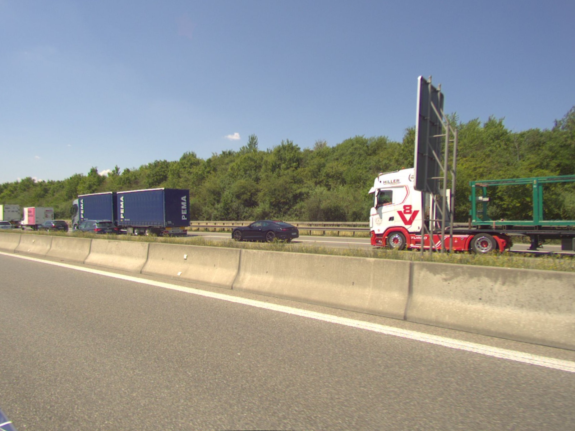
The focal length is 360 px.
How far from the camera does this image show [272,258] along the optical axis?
6.90 metres

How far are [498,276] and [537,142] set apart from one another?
129 feet

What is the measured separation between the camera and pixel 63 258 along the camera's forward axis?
12338 mm

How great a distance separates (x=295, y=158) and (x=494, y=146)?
23556mm

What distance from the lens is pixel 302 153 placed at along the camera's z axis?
56.8 meters

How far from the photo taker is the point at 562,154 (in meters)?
32.3

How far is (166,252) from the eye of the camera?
8969 millimetres

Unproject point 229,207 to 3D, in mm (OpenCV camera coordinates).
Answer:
(-8209, -1080, 50164)

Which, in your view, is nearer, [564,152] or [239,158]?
[564,152]

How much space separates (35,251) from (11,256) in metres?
0.91

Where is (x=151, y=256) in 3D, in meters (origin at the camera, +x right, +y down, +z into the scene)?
(-3.63, 1.05, 9.32)

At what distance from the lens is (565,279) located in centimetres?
436

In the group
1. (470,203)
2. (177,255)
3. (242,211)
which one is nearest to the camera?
(177,255)

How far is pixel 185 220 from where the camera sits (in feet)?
98.6

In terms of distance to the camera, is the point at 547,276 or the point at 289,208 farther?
the point at 289,208

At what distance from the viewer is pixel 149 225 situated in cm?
2964

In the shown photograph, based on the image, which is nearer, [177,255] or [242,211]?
[177,255]

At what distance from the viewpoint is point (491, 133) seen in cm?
3982

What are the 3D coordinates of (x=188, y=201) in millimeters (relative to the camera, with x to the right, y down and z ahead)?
(-8569, -1185, 30312)

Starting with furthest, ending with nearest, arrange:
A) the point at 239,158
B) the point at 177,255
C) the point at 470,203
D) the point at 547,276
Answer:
the point at 239,158
the point at 470,203
the point at 177,255
the point at 547,276

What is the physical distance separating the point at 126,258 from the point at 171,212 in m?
19.4

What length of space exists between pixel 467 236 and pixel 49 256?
16.9m

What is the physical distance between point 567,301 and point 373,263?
2.30 metres
